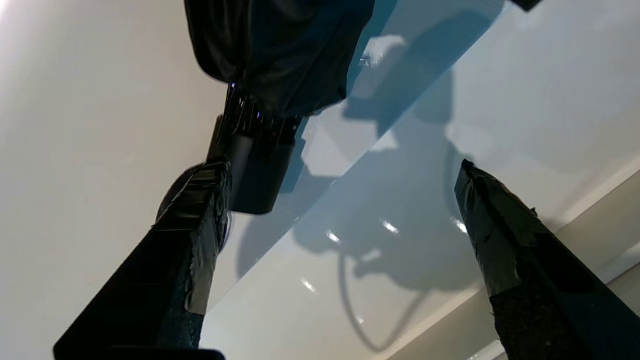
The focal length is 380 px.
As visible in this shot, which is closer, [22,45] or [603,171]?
[22,45]

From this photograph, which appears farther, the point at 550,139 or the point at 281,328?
the point at 281,328

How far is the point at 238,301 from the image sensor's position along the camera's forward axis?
376mm

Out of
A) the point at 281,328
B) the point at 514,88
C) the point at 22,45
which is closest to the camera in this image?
the point at 22,45

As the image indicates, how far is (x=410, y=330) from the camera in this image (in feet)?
1.178

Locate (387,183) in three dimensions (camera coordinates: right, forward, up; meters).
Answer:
(0.057, 0.322, -0.003)

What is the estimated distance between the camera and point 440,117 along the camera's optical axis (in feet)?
0.989

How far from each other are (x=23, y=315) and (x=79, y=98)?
0.180 metres

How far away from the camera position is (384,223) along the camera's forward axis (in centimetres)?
33.2

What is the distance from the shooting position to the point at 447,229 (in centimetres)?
32.5

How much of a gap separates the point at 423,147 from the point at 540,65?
0.334 feet

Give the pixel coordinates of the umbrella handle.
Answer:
[253, 167]

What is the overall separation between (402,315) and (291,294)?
0.357ft

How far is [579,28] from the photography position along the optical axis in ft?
0.891

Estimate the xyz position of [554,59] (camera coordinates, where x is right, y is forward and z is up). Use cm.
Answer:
(17.1, 27.9, 8.8)

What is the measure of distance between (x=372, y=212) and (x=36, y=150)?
0.249 m

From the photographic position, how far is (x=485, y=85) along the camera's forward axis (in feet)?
0.954

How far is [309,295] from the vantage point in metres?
0.364
